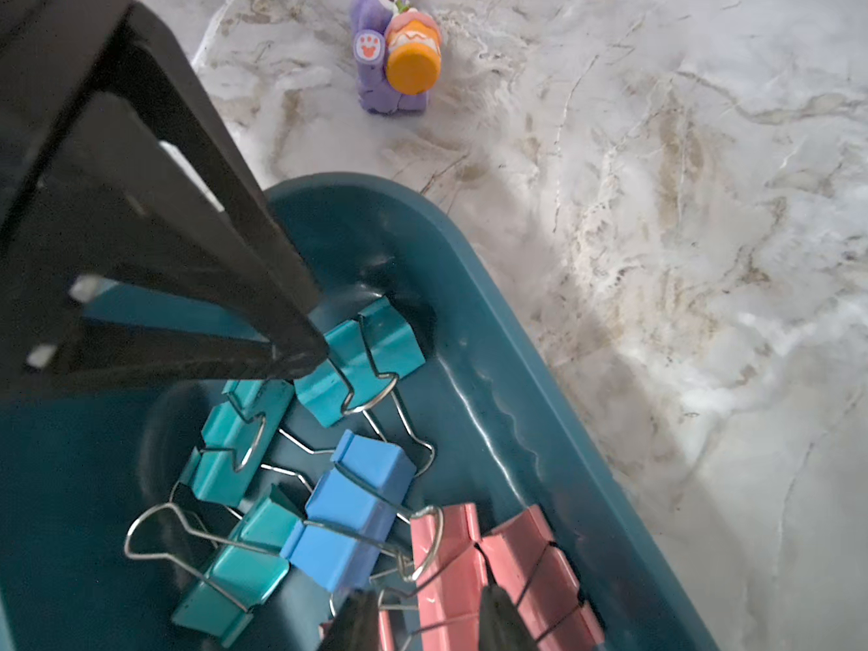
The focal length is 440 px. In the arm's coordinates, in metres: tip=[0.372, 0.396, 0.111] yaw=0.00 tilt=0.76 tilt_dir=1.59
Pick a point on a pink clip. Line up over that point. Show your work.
Pink clip: pixel (448, 580)
Spot straight below the gripper: (435, 568)
Gap right in the image ≈ 0.005 m
Gap up in the image ≈ -0.003 m
Image right, in the arm's axes = (cos(yaw), sin(yaw)) = (cos(0.00), sin(0.00)) = (1.000, 0.000)
Image up, in the arm's axes = (-sin(yaw), cos(yaw)) = (0.000, 1.000)
Move = gap right * image right + gap up * image up = 0.005 * (1.000, 0.000) + (-0.003) * (0.000, 1.000) = (0.005, -0.003) m
New position = tip + move = (0.372, 0.396) + (0.005, -0.003) = (0.377, 0.393) m
Length of the move = sqrt(0.005^2 + (-0.003)^2) = 0.006 m
Lined up already (within 0.02 m)? 0.006 < 0.02, so yes
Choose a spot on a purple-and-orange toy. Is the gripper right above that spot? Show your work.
Purple-and-orange toy: pixel (394, 54)
Spot straight below the gripper: (435, 568)
Gap right in the image ≈ -0.018 m
Gap up in the image ≈ 0.197 m
Image right, in the arm's axes = (cos(yaw), sin(yaw)) = (cos(0.00), sin(0.00)) = (1.000, 0.000)
Image up, in the arm's axes = (-sin(yaw), cos(yaw)) = (0.000, 1.000)
Move = gap right * image right + gap up * image up = -0.018 * (1.000, 0.000) + 0.197 * (0.000, 1.000) = (-0.018, 0.197) m
New position = tip + move = (0.372, 0.396) + (-0.018, 0.197) = (0.354, 0.593) m
Length of the move = sqrt((-0.018)^2 + 0.197^2) = 0.198 m
Lined up (within 0.02 m)? 0.198 >= 0.02, so no
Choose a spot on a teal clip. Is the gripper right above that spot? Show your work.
Teal clip: pixel (367, 350)
Spot straight below the gripper: (435, 568)
Gap right in the image ≈ -0.027 m
Gap up in the image ≈ 0.075 m
Image right, in the arm's axes = (cos(yaw), sin(yaw)) = (cos(0.00), sin(0.00)) = (1.000, 0.000)
Image up, in the arm's axes = (-sin(yaw), cos(yaw)) = (0.000, 1.000)
Move = gap right * image right + gap up * image up = -0.027 * (1.000, 0.000) + 0.075 * (0.000, 1.000) = (-0.027, 0.075) m
New position = tip + move = (0.372, 0.396) + (-0.027, 0.075) = (0.345, 0.471) m
Length of the move = sqrt((-0.027)^2 + 0.075^2) = 0.080 m
Lined up (within 0.02 m)? 0.080 >= 0.02, so no
